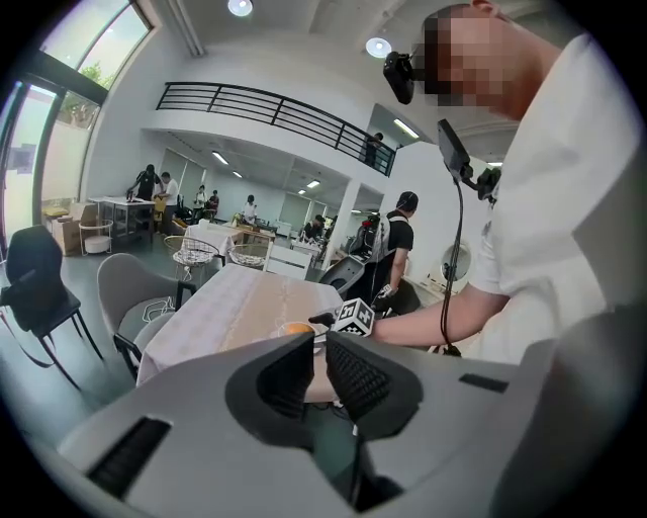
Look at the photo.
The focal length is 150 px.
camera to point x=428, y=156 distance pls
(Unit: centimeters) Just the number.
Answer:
242.2
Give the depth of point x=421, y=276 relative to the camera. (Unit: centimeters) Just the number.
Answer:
226.7
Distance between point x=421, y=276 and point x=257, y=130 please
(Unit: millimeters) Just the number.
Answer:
4163
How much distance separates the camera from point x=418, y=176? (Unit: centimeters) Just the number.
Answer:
266.0
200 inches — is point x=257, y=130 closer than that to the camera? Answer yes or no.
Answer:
yes
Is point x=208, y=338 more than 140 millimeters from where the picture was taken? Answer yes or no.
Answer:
yes
